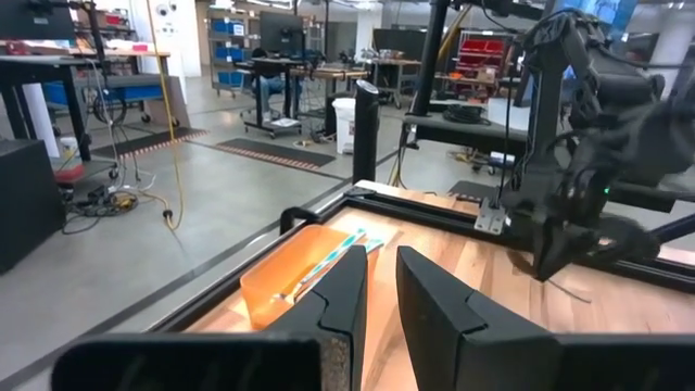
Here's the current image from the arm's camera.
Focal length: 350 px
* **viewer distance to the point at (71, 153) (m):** 2.96
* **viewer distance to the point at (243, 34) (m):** 5.24
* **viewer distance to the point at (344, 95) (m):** 4.99
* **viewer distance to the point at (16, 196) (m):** 1.90
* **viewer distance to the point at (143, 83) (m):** 4.21
